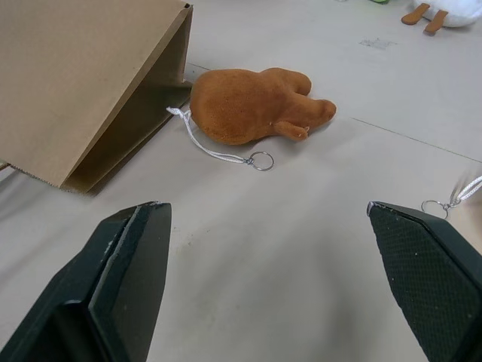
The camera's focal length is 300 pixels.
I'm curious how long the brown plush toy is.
4.4 in
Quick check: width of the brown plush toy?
1.8 in
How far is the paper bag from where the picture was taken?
7.5 in
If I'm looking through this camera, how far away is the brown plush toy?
8.1 in
